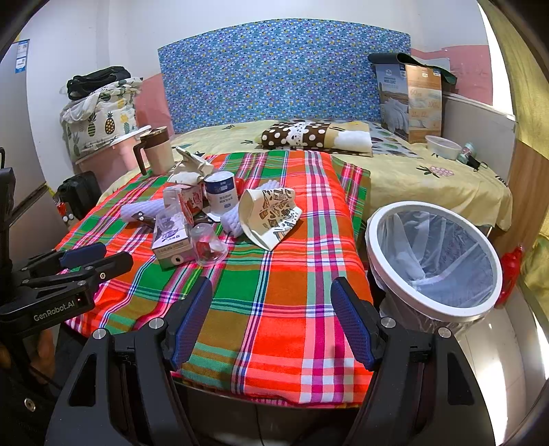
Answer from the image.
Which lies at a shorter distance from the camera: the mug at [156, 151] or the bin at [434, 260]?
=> Pretty sure it's the bin.
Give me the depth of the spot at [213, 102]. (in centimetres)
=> Estimated at 135.0 cm.
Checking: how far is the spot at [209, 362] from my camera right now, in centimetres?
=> 13.7 cm from the camera.
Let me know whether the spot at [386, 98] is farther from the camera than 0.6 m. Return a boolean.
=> true
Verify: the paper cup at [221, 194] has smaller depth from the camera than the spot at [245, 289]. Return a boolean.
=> false
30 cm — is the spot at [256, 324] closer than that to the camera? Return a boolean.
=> true
